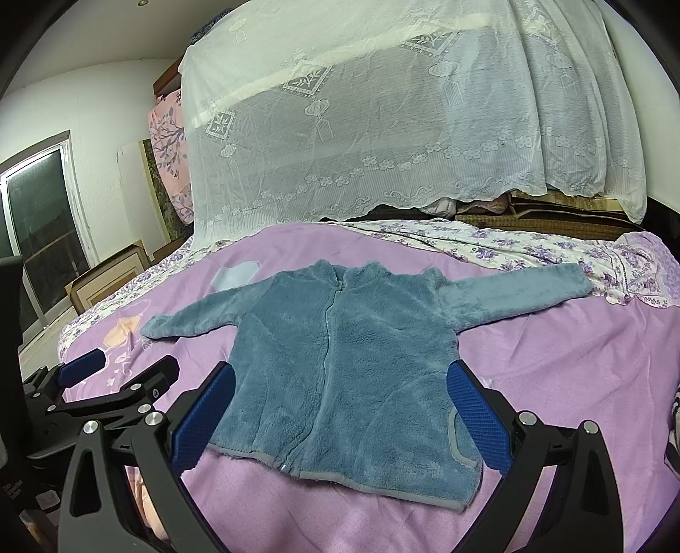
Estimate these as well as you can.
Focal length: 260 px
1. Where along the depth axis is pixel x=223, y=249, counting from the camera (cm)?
about 92.9 cm
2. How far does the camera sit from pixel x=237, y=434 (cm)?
about 23.9 cm
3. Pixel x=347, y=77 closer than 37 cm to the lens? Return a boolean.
false
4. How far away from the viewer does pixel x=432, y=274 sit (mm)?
about 441 mm
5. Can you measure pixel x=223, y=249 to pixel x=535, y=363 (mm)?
about 1005 mm
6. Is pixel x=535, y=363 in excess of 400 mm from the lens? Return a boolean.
false
